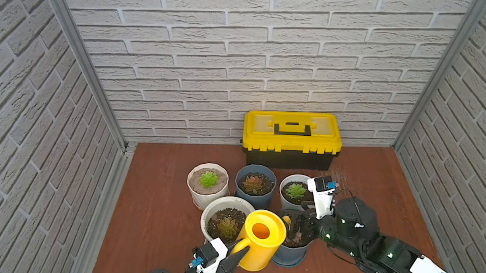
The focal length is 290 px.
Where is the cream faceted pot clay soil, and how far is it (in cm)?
(207, 182), 95.2 cm
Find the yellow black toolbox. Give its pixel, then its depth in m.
(287, 140), 1.019 m
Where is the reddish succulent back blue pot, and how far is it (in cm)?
(252, 183), 96.6 cm
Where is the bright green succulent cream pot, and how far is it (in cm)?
(209, 179), 95.6 cm
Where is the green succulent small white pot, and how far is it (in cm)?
(295, 191), 95.1 cm
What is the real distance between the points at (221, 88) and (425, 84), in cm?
73.5
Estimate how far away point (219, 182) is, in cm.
97.5
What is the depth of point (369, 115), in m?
1.151
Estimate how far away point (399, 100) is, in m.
1.092
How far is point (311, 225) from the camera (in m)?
0.629
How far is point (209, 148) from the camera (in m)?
1.228
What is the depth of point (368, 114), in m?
1.146
